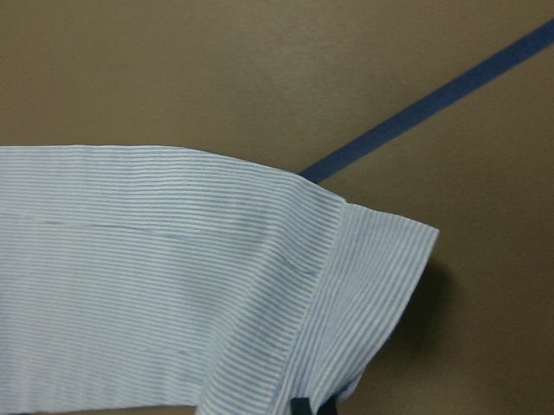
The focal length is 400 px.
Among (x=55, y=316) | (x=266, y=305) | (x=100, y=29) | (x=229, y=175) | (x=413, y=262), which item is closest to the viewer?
(x=413, y=262)

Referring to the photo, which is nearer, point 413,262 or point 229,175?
point 413,262

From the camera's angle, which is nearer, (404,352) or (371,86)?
(404,352)

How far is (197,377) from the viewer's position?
0.685ft

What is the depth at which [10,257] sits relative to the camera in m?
0.26

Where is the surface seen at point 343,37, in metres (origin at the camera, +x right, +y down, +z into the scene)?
(0.034, -0.089, 0.212)

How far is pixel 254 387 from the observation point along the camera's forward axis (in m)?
0.17

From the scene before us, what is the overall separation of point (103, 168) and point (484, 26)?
223mm

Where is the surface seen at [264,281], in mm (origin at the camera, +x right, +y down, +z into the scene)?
(-7, 36, 193)

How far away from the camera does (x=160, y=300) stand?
221 millimetres

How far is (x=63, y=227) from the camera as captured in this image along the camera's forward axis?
9.91 inches

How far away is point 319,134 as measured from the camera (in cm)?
21.0

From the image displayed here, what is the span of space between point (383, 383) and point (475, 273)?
0.07 metres

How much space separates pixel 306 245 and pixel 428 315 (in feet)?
0.21

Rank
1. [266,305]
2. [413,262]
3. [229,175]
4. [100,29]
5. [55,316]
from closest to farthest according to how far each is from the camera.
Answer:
[413,262]
[266,305]
[229,175]
[55,316]
[100,29]

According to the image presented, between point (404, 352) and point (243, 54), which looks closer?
point (404, 352)

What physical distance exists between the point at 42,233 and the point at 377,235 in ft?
0.69

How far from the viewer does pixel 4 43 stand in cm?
29.4

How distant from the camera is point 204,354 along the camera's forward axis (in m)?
0.21

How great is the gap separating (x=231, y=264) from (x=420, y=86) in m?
0.13

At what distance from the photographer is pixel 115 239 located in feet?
0.78

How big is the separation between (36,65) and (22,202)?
3.87 inches

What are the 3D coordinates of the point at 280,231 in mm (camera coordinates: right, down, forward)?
(1, 13, 201)
